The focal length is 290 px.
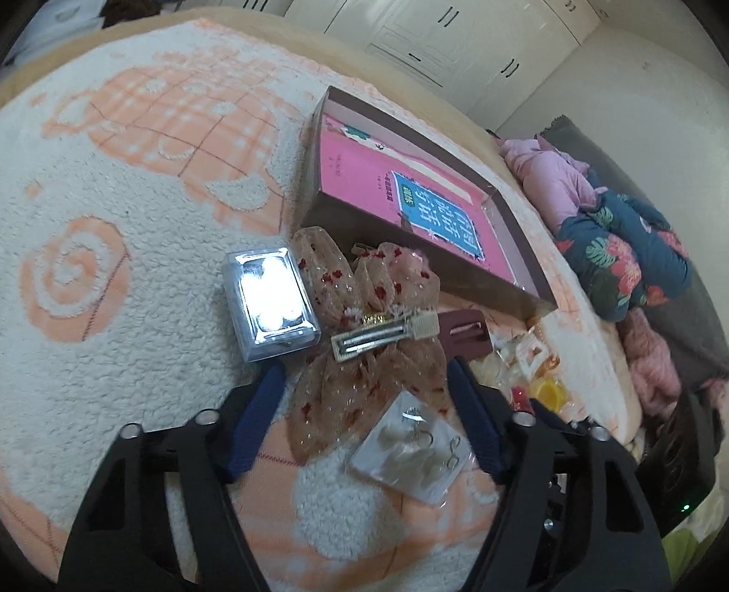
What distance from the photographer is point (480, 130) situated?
1369mm

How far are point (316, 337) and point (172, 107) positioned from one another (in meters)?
0.231

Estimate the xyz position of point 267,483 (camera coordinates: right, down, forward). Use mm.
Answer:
(-37, 72, 87)

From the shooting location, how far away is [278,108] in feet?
0.795

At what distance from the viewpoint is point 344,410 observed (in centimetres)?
10.7

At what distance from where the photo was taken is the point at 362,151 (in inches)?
11.02

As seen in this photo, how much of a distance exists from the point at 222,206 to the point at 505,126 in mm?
3180

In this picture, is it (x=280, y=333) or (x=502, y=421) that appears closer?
(x=502, y=421)

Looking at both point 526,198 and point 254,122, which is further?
point 526,198

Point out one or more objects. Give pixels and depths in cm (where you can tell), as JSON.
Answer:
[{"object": "sheer dotted bow clip", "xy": [379, 321], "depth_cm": 11.5}, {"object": "bagged earring card", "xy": [411, 455], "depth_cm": 11.1}, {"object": "clear plastic case", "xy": [270, 302]}, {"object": "brown box", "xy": [425, 246], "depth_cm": 17.6}]

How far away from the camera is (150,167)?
4.96 inches

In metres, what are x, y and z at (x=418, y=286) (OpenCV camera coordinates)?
(0.025, -0.005, 0.133)

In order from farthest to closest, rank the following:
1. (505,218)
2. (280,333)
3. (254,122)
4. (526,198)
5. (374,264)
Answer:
(526,198) → (505,218) → (254,122) → (374,264) → (280,333)

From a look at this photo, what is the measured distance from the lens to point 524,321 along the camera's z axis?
28.7cm

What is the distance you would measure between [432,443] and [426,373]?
3.4 cm

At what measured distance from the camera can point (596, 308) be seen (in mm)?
634

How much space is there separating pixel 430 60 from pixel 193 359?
2.852m

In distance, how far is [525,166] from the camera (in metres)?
0.921
